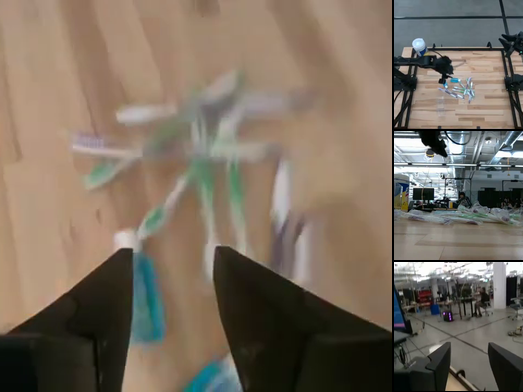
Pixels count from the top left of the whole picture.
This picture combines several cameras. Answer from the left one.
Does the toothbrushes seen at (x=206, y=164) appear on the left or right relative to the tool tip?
right
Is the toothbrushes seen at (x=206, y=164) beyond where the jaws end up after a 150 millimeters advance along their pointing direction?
yep
